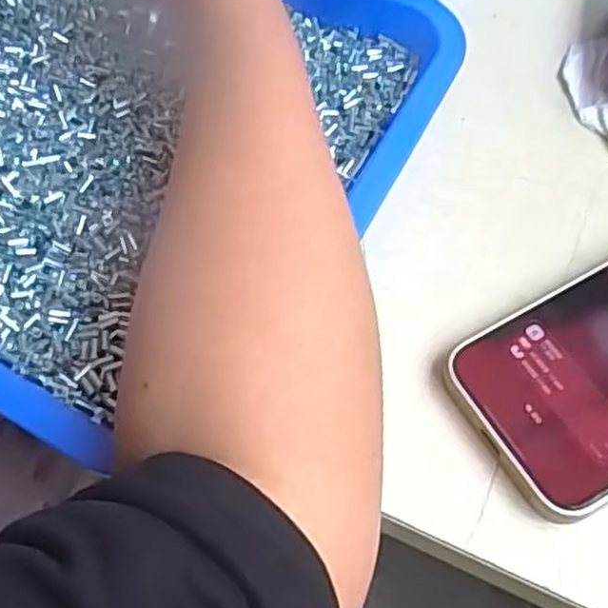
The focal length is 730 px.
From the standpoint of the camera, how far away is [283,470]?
0.20 metres

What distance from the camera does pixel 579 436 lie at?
0.29 m

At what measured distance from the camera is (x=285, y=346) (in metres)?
0.21

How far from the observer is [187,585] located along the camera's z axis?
0.17 metres

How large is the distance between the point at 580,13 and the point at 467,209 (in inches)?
6.68

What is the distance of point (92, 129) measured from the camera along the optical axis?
0.37 metres

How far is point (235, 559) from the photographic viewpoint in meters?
0.17

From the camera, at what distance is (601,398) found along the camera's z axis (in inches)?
11.84

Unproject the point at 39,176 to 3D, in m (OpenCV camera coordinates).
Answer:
(-0.128, -0.063, 0.342)

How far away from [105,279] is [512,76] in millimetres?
255

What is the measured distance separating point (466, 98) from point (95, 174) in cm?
20.3

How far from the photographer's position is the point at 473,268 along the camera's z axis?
13.36 inches

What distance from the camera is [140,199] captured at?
0.34 m

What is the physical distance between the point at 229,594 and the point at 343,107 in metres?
0.28

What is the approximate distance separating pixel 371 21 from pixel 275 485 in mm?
295

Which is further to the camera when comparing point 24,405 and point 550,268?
point 550,268

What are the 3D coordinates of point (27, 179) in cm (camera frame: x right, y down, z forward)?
(-13.3, -6.1, 33.9)

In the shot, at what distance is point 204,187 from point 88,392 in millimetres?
109

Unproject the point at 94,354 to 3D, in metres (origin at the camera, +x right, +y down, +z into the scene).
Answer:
(-0.091, 0.020, 0.313)
